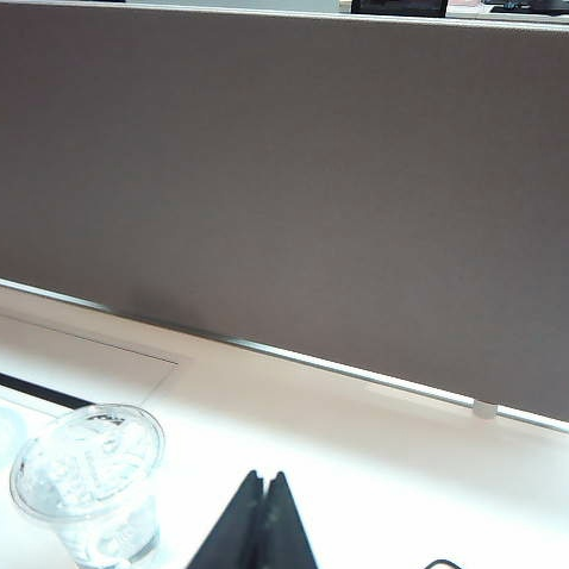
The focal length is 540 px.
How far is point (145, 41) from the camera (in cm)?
43.9
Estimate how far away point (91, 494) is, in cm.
33.6
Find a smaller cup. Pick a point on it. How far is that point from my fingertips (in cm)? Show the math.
Where the fingertips would meet: at (269, 494), depth ≈ 9.6 cm
Smaller cup: at (81, 476), depth ≈ 34.5 cm
Forward = object depth − fingertip depth = 34.5 − 9.6 = 24.9 cm
Right of the fingertips ≈ -14.2 cm
Down from the fingertips ≈ 8.5 cm
Distance = √(forward² + right² + down²) = √(24.9² + (-14.2)² + 8.5²) = 29.9 cm
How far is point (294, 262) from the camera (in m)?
0.509
